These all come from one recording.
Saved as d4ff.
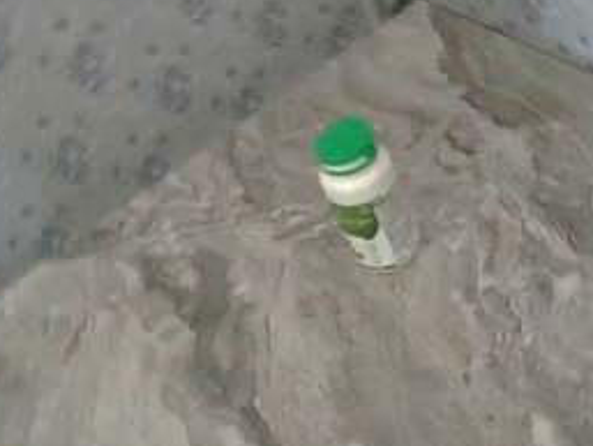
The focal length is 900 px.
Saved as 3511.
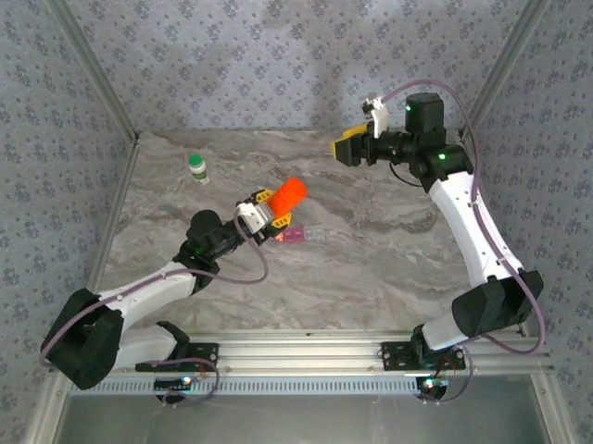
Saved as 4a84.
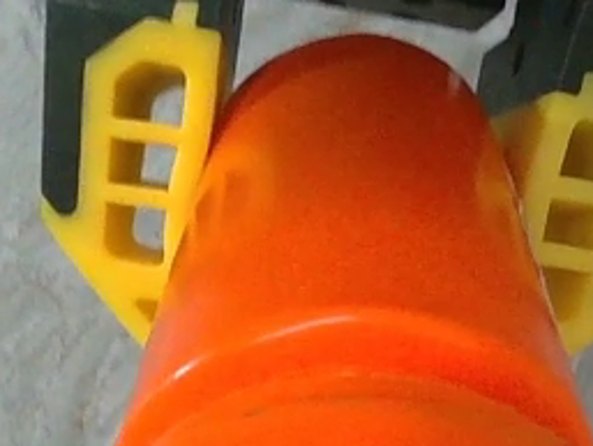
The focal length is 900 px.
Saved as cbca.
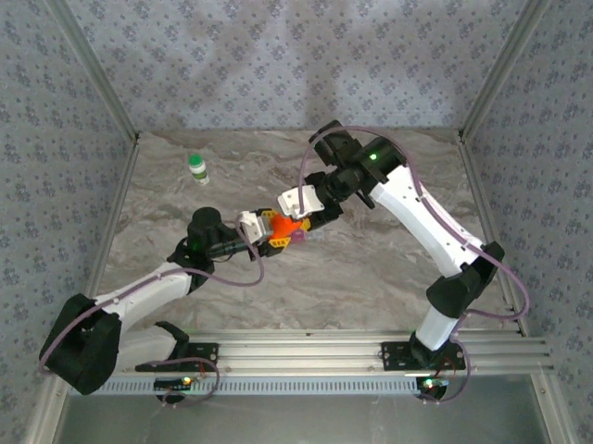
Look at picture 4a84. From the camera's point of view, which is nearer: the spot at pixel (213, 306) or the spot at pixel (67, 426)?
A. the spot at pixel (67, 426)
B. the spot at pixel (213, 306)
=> B. the spot at pixel (213, 306)
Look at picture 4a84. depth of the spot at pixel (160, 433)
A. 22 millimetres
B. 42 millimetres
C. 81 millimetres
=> C. 81 millimetres
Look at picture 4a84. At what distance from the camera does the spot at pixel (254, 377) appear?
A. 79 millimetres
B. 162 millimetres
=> A. 79 millimetres
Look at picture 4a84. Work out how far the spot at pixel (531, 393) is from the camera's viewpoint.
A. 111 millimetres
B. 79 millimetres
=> B. 79 millimetres
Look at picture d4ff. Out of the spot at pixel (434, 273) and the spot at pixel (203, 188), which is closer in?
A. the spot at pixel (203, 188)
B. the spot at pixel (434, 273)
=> B. the spot at pixel (434, 273)
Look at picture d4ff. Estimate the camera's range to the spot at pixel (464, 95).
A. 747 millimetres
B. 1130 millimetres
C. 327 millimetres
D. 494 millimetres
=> A. 747 millimetres
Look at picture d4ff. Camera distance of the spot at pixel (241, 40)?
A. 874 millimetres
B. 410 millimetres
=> A. 874 millimetres
